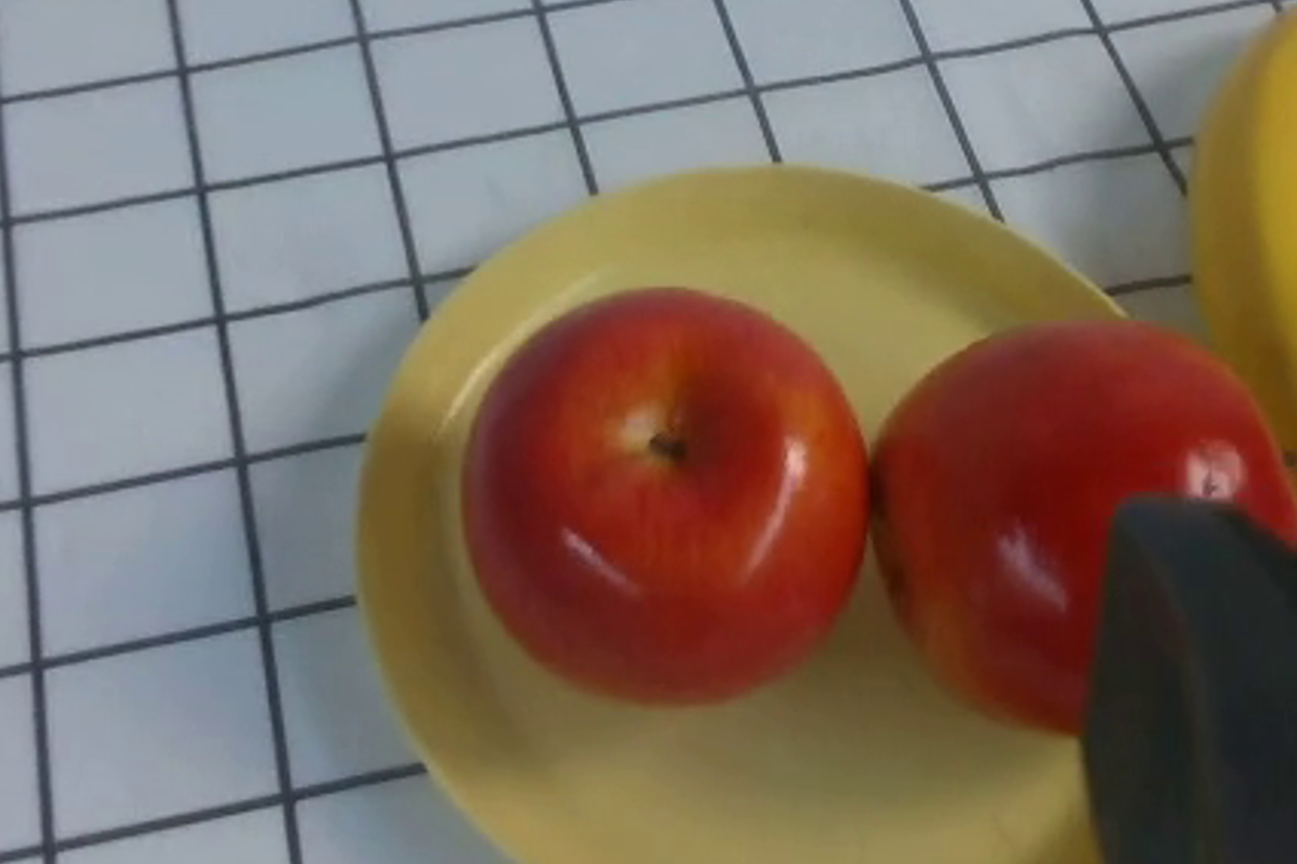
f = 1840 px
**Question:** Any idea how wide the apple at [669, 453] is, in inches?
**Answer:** 3.0 inches

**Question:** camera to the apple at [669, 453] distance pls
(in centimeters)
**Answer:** 33.4 centimeters

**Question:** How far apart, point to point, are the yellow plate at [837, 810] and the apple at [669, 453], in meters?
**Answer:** 0.088 meters

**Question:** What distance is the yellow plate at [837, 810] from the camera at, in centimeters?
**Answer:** 36.7 centimeters

